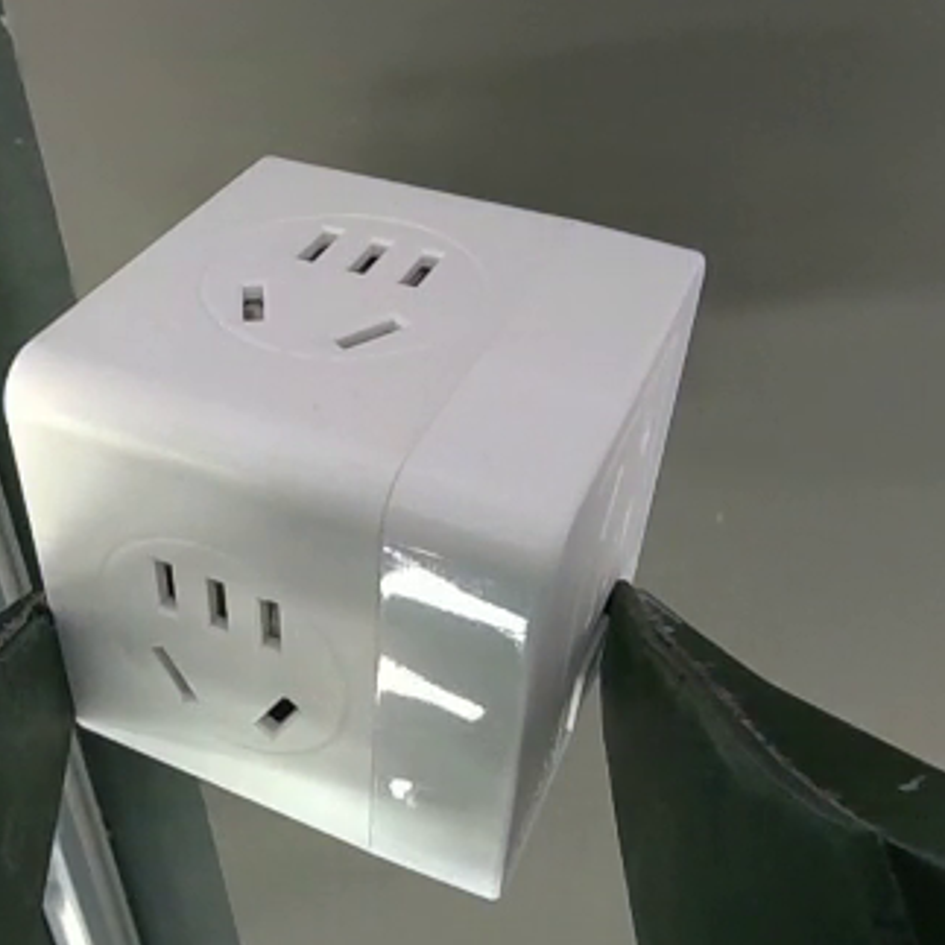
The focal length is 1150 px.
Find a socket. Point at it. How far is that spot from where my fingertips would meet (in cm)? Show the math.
Where the fingertips would meet: at (335, 620), depth: about 14.9 cm
Socket: at (343, 443), depth: about 10.8 cm
Ahead = object depth - fingertip depth = 10.8 - 14.9 = -4.1 cm
Right of the fingertips: about 0.1 cm
Down from the fingertips: about -2.2 cm
Distance = sqrt(ahead^2 + right^2 + down^2) = sqrt((-4.1)^2 + 0.1^2 + (-2.2)^2) = 4.7 cm
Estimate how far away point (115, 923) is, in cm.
28.3
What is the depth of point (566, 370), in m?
0.118
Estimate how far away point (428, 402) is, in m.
0.113
